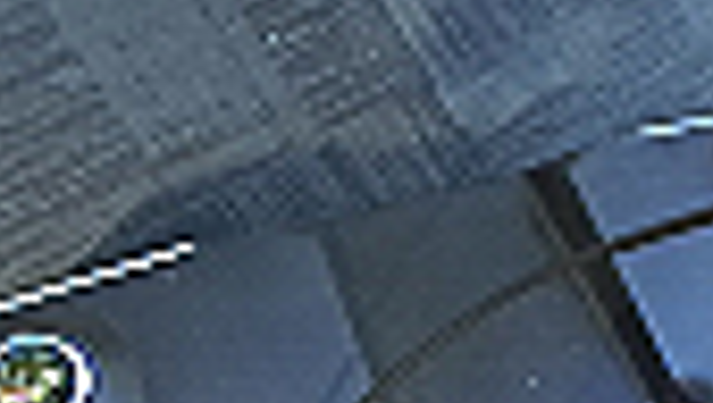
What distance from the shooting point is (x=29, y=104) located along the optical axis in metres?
0.773

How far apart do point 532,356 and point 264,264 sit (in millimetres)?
183

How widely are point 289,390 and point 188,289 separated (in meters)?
0.089

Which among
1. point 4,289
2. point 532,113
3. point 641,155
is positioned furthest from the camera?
point 532,113

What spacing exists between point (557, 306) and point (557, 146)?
0.416 meters

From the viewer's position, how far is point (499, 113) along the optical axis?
87.4cm

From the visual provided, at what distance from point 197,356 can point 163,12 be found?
48.5cm

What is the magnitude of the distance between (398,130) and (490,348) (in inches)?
16.03

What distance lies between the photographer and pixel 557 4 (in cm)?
94.6

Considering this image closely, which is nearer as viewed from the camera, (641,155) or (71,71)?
(641,155)

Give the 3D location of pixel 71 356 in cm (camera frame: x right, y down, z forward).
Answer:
(-16.2, 9.0, 45.0)

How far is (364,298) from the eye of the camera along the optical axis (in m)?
0.487

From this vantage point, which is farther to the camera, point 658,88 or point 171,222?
point 658,88

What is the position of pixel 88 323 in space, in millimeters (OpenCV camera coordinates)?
(-155, 73, 461)

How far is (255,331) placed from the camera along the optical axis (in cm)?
46.8

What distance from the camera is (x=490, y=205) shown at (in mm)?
529

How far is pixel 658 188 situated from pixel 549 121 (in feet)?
1.138

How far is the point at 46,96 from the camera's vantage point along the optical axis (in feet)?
2.558

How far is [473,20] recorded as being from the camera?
0.911 metres

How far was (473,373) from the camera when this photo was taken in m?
0.466

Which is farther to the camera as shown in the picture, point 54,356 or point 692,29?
point 692,29

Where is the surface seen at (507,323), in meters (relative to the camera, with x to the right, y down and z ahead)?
(0.100, 0.080, 0.485)

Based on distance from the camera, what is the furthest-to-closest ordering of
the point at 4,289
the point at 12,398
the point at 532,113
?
1. the point at 532,113
2. the point at 4,289
3. the point at 12,398
